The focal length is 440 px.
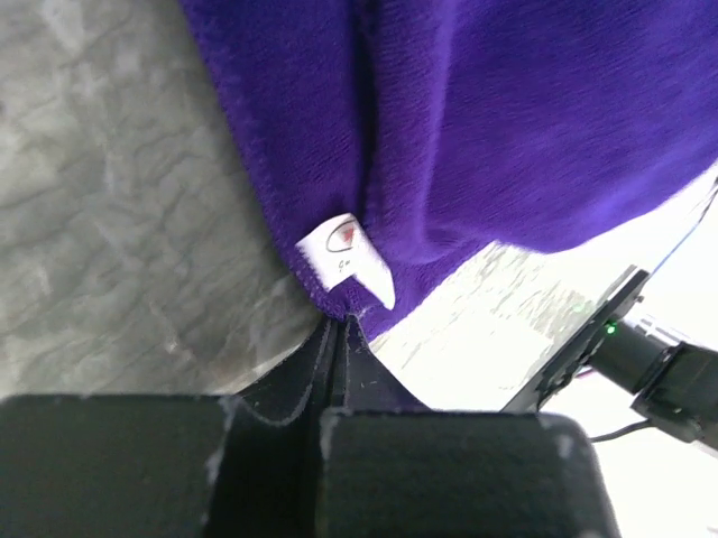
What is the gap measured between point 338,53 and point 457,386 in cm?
23.3

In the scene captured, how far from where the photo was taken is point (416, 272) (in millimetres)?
163

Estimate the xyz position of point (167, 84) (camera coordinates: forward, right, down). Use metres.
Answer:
(0.080, -0.035, -0.034)

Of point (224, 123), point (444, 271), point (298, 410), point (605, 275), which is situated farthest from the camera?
point (605, 275)

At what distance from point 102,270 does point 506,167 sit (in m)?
0.101

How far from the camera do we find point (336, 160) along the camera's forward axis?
112mm

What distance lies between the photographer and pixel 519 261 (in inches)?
9.54

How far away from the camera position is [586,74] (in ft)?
0.341

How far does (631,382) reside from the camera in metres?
0.447

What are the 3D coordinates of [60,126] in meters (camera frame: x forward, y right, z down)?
(0.072, -0.050, -0.024)

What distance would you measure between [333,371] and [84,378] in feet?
0.190

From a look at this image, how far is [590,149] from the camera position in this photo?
0.118m

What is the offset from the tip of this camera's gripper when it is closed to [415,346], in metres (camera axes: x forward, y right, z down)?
(0.060, 0.034, 0.018)

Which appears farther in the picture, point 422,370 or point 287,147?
point 422,370

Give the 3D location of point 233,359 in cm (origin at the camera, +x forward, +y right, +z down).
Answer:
(13.0, -3.7, 2.6)

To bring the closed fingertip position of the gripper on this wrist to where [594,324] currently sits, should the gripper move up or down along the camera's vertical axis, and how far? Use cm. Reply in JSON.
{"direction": "down", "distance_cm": 3.8}

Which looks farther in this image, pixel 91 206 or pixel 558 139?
pixel 558 139

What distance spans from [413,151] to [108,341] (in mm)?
84

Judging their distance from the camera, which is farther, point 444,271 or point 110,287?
point 444,271

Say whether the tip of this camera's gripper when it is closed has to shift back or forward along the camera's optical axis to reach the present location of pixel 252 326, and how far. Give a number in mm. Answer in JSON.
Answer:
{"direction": "back", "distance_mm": 21}

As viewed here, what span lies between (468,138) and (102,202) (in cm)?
8.5

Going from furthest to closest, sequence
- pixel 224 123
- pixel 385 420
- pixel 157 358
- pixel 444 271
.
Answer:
pixel 444 271 → pixel 157 358 → pixel 224 123 → pixel 385 420

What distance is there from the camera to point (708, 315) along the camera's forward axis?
0.676 metres

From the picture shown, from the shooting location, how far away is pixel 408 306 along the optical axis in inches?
6.72

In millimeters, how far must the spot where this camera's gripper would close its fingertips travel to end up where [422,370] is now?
96

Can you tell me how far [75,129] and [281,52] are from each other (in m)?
0.041

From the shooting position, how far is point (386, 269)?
141 mm
